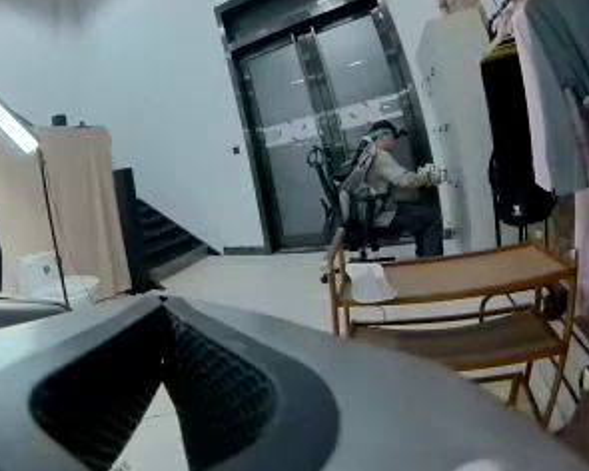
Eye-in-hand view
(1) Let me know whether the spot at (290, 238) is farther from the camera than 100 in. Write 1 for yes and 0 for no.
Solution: 1
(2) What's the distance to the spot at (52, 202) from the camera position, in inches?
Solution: 81.9
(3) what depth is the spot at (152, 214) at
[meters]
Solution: 3.826
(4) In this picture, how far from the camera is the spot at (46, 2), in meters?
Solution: 2.810
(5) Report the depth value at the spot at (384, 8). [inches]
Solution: 108.5
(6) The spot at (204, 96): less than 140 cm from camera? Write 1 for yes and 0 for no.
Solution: 0
